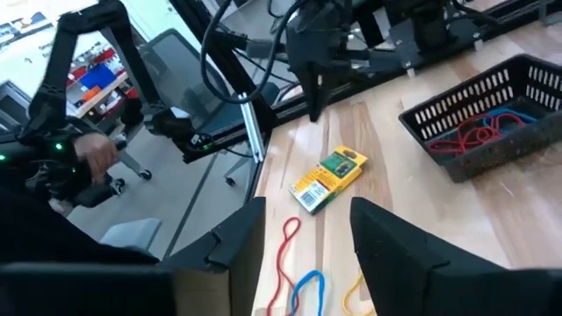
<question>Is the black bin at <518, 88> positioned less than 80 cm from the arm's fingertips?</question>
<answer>yes</answer>
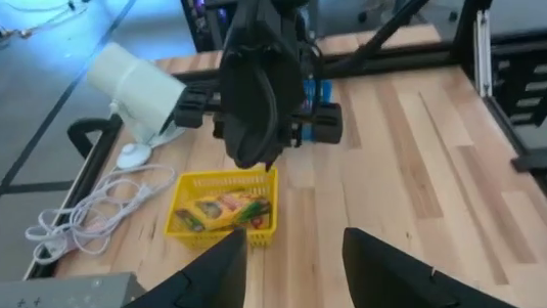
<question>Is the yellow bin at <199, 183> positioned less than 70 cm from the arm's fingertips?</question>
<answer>yes</answer>
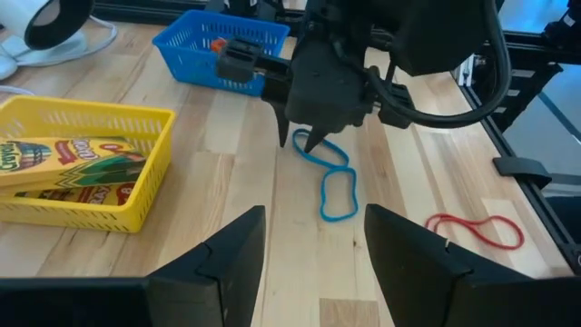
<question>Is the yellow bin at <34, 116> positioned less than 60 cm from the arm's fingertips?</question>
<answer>yes</answer>
